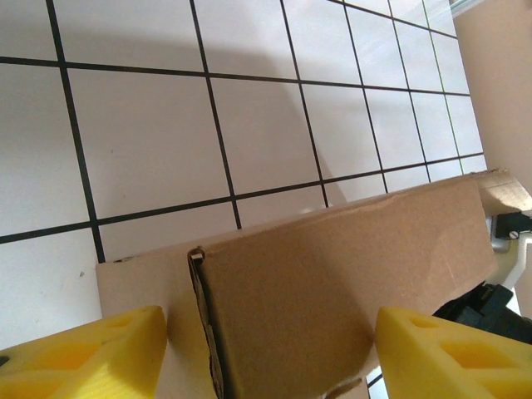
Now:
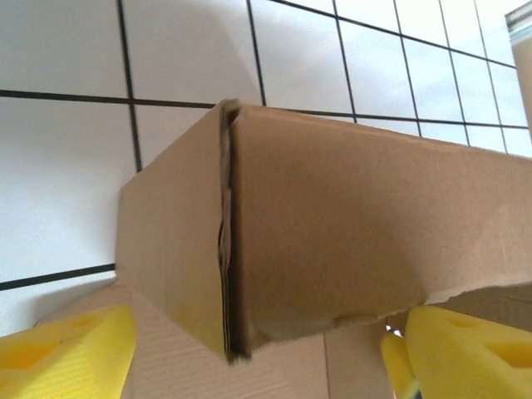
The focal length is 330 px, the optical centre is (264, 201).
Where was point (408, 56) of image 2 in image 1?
[352, 25]
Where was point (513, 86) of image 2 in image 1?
[455, 56]
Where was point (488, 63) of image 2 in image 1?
[431, 33]
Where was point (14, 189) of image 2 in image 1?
out of view
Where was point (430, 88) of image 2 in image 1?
[374, 56]
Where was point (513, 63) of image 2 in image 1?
[454, 34]
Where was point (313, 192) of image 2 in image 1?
moved
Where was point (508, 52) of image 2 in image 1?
[449, 23]
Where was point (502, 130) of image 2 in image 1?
[446, 97]
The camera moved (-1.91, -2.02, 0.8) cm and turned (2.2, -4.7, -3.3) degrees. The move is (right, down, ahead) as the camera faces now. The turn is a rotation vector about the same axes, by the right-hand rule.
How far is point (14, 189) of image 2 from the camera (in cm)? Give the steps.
Same point in image 1: out of view, so can't triangulate
Estimated depth ≈ 16.9 cm
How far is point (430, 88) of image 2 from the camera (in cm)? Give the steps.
Same point in image 1: (374, 56)
Lens distortion: small
Corrected for the turn = (374, 56) rotated by (-2.2, 4.7, 3.3) degrees = (411, 74)
Shift in x = 411 - 430 = -19 px
Pixels from centre = 411 - 264 = 147 px
Depth = (focal length · move right - pixels from centre · move ahead) / shift = (330 · (-1.91) - 147 · 0.8) / (-19) = (-630.3 - 117.6) / (-19) = -747.9 / (-19) = 39.4 cm
